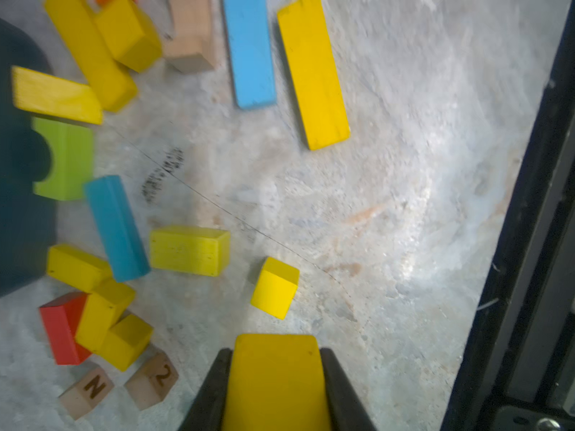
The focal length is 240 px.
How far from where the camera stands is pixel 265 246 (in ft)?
0.686

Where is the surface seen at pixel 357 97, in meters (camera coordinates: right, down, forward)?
(0.051, -0.081, 0.183)

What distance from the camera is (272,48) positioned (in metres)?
0.183

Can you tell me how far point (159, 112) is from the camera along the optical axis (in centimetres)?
20.1

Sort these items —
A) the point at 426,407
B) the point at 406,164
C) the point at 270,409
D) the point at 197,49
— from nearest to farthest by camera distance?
the point at 270,409 → the point at 197,49 → the point at 406,164 → the point at 426,407

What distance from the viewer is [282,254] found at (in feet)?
0.684

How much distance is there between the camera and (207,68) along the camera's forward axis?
0.186 metres

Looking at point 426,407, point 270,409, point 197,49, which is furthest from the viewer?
point 426,407

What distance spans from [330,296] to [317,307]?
0.61 inches

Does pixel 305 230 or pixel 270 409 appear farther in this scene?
pixel 305 230

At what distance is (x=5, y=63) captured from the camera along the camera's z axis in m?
0.161

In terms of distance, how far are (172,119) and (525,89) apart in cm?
25.8

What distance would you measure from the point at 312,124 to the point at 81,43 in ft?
0.641

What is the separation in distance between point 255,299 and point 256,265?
3.3cm

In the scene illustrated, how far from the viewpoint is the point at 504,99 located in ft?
0.568

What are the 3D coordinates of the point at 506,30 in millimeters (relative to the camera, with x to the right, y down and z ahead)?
(141, -112, 166)

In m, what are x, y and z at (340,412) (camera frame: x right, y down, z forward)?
(0.014, 0.049, 0.065)

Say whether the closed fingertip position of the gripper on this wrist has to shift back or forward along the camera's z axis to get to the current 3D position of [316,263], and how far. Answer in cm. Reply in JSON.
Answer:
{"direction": "forward", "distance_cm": 11.2}

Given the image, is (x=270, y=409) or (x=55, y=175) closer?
(x=270, y=409)

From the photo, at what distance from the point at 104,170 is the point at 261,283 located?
17.7 cm

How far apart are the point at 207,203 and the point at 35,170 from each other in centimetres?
14.4

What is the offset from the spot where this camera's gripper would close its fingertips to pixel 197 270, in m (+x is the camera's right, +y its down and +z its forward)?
(-0.067, -0.010, 0.094)

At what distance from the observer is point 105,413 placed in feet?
0.875

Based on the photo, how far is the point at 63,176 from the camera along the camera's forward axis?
190mm

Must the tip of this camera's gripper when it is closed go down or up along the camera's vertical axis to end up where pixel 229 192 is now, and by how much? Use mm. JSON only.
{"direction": "up", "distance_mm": 69}

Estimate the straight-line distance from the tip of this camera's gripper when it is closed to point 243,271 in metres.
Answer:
0.126
